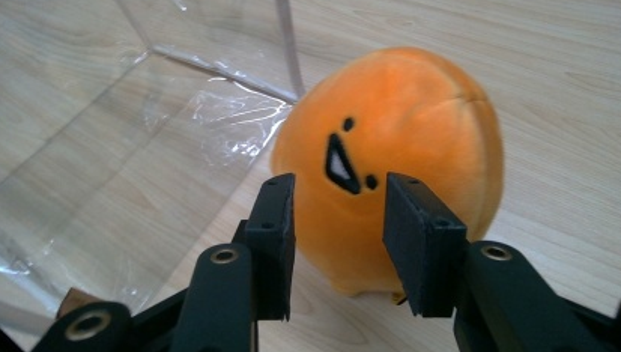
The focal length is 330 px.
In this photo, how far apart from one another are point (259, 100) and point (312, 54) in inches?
3.04

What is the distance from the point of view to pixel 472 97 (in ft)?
0.34

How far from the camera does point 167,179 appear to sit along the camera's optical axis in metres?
0.28

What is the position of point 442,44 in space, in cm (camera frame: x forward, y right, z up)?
(32.9, 13.4, 13.3)

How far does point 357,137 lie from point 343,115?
0.040 feet

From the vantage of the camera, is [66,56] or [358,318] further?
[66,56]

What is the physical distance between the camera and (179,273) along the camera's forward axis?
0.778 ft

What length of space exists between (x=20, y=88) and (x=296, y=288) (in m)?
0.38

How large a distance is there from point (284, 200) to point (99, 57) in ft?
1.29

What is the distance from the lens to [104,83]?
0.35 m

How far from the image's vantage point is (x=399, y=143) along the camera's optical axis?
11.4 centimetres

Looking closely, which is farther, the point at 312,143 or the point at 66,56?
the point at 66,56

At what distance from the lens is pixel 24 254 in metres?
0.26

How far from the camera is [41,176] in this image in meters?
0.29

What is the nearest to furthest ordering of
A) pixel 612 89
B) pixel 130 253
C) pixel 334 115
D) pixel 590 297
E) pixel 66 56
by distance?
pixel 334 115 → pixel 590 297 → pixel 130 253 → pixel 612 89 → pixel 66 56

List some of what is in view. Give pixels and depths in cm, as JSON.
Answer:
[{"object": "orange plush", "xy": [393, 160], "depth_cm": 11.1}]

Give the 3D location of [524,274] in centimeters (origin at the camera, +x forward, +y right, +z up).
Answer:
(6.1, 4.0, -1.9)

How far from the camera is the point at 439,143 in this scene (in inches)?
4.52
